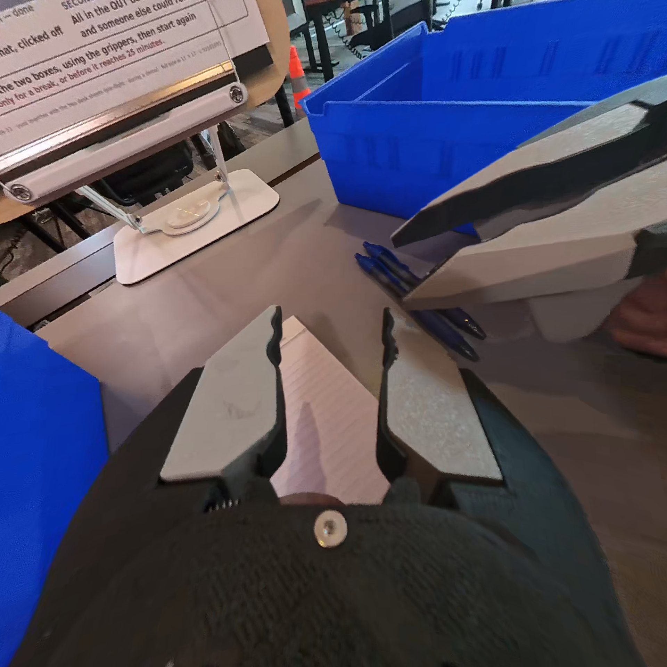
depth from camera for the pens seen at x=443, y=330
Roughly 19.2 centimeters.
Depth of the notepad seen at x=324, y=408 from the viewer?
Roughly 18.8 centimeters.
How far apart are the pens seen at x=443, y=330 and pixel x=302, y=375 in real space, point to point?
Roughly 10.5 centimeters.
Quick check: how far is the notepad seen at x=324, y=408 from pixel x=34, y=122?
Roughly 30.8 centimeters.
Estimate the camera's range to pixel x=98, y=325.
Roughly 30.2 centimeters.
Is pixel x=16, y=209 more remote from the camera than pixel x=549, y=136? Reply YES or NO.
YES.
